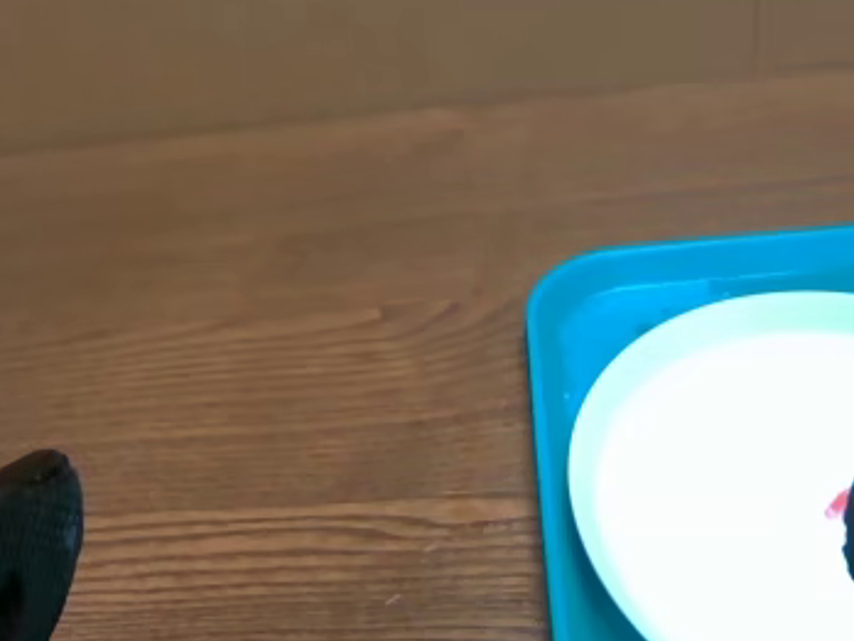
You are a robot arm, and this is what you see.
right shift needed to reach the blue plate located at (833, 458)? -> Yes
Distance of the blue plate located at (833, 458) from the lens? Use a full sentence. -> The distance between the lens and the blue plate located at (833, 458) is 11.2 inches.
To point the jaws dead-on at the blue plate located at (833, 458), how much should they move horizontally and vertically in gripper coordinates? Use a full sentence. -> Move the gripper 5.2 inches to the right and 5.2 inches down.
